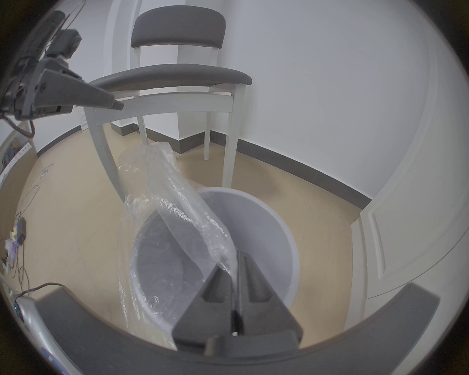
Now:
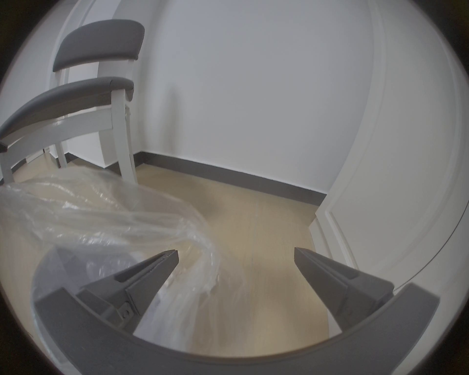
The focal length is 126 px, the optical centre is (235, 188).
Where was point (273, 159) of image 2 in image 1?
[332, 157]
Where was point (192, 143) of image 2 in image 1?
[261, 130]
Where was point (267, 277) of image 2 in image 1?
[312, 254]
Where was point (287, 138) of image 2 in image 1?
[348, 140]
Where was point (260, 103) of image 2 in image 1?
[329, 105]
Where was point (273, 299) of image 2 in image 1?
[313, 273]
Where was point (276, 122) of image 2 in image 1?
[341, 124]
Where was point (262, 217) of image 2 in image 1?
[314, 206]
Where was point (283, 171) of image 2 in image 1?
[339, 169]
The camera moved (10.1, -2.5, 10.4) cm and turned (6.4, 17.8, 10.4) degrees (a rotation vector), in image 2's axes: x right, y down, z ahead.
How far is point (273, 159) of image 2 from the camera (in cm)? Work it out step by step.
In image 1: (332, 157)
Lens distortion: too large to triangulate
Depth by eye: about 61.6 cm
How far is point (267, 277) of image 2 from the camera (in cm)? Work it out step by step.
In image 1: (312, 254)
Lens distortion: too large to triangulate
Depth by eye: about 32.6 cm
